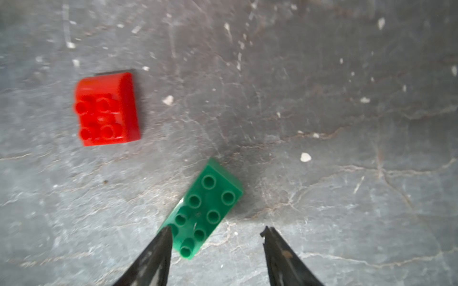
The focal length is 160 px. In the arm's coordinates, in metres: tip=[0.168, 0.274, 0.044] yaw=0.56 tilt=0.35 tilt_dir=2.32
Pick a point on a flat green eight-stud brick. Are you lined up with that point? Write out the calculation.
Flat green eight-stud brick: at (203, 210)
Where the gripper would land: (222, 225)
Gap right in the image ≈ -0.013 m
Gap up in the image ≈ 0.008 m
Image right, in the arm's axes = (cos(yaw), sin(yaw)) = (cos(0.56), sin(0.56)) = (0.847, 0.531)
Image up, in the arm's axes = (-sin(yaw), cos(yaw)) = (-0.531, 0.847)
Move = gap right * image right + gap up * image up = -0.013 * (0.847, 0.531) + 0.008 * (-0.531, 0.847) = (-0.015, 0.000) m
New position = tip + move = (0.168, 0.274) + (-0.015, 0.000) = (0.153, 0.274) m
Distance to move = sqrt((-0.015)^2 + 0.000^2) = 0.015 m
Lined up (within 0.02 m)? 0.015 < 0.02, so yes
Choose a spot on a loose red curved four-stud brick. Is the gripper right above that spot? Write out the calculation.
Loose red curved four-stud brick: at (106, 109)
Where the gripper would land: (222, 225)
Gap right in the image ≈ -0.078 m
Gap up in the image ≈ 0.069 m
Image right, in the arm's axes = (cos(yaw), sin(yaw)) = (cos(0.56), sin(0.56)) = (0.847, 0.531)
Image up, in the arm's axes = (-sin(yaw), cos(yaw)) = (-0.531, 0.847)
Move = gap right * image right + gap up * image up = -0.078 * (0.847, 0.531) + 0.069 * (-0.531, 0.847) = (-0.103, 0.017) m
New position = tip + move = (0.168, 0.274) + (-0.103, 0.017) = (0.065, 0.291) m
Distance to move = sqrt((-0.103)^2 + 0.017^2) = 0.104 m
Lined up (within 0.02 m)? 0.104 >= 0.02, so no
